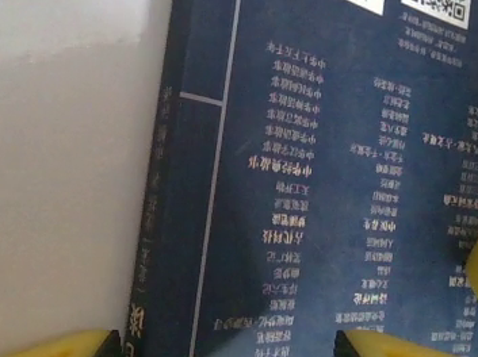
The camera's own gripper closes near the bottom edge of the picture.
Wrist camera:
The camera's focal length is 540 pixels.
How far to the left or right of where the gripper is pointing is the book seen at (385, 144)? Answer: right 0.04 metres
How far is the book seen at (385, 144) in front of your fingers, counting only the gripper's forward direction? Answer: 0.04 metres
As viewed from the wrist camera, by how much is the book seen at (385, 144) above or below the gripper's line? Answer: up 0.02 metres
